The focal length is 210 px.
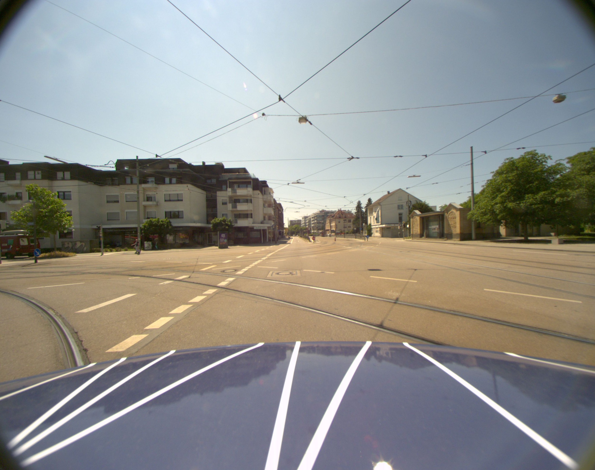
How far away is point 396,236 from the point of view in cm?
5505

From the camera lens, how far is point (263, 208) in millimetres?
44162

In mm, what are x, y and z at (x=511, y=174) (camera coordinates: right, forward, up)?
(22863, 22457, 6767)

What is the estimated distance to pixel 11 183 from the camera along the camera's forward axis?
94.5 ft

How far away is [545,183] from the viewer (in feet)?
66.1

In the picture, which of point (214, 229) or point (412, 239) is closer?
point (214, 229)

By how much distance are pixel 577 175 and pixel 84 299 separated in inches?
1656

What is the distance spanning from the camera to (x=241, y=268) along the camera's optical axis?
35.0ft

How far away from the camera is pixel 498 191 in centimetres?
2291

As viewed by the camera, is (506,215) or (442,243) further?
(442,243)

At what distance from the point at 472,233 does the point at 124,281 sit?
1439 inches

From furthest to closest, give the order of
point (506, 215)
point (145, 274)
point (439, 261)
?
point (506, 215)
point (439, 261)
point (145, 274)

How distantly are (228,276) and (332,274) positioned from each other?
434cm

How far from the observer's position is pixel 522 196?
72.0 ft

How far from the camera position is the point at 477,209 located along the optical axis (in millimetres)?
24930

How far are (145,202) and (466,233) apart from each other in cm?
4705

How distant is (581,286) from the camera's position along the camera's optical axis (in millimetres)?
6124

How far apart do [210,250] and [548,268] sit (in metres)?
27.5

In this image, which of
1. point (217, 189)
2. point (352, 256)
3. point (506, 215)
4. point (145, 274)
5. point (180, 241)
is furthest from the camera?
point (217, 189)

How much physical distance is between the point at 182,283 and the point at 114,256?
1892 centimetres

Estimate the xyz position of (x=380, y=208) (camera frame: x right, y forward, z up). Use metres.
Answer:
(24.18, 61.86, 8.41)

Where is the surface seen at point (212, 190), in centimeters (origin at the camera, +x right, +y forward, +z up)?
(-1615, 3939, 882)
